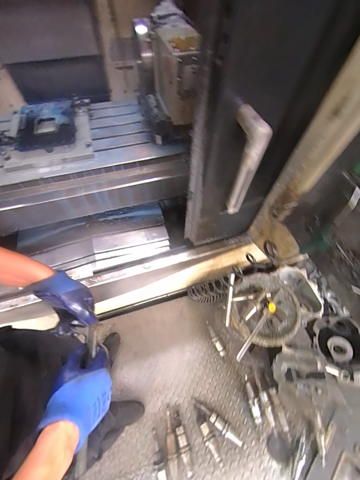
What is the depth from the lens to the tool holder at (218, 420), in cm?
94.4
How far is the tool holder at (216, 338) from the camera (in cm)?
113.4
